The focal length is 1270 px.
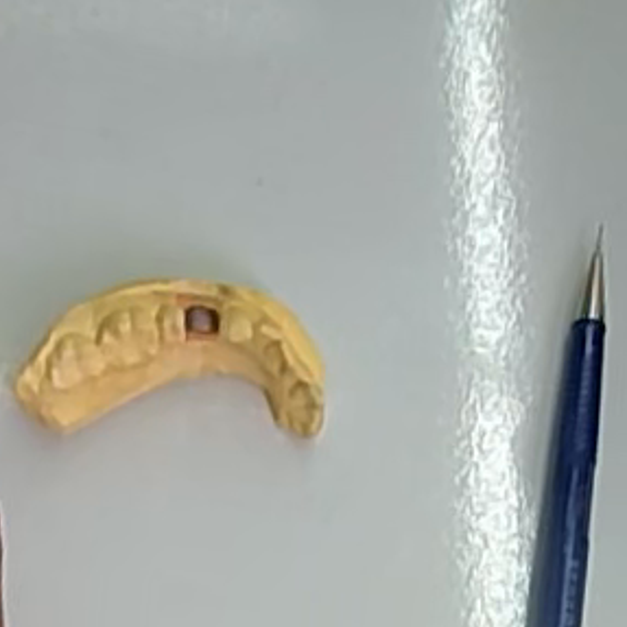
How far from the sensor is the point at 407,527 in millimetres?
251

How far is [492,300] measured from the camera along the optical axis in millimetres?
269

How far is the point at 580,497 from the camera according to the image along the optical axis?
249 millimetres

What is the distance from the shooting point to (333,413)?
260mm

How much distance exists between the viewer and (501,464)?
0.841 feet

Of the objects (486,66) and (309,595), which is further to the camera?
(486,66)

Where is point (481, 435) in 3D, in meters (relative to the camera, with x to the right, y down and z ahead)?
(0.034, 0.025, 0.259)

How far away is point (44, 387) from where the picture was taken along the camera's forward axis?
0.239m

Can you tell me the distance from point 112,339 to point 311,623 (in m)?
0.067

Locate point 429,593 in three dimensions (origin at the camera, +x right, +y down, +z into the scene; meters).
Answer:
(0.023, 0.054, 0.246)

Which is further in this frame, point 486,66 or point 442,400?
point 486,66

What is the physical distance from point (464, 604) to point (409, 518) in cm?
2.0

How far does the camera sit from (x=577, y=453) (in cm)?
25.2

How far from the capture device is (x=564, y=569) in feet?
0.800

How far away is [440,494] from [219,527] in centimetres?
4.5

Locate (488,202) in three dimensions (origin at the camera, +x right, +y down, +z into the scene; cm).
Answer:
(3.8, -2.4, 27.6)

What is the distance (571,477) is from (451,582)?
32 millimetres

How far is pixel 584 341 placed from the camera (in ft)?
0.856

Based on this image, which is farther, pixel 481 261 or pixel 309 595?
pixel 481 261
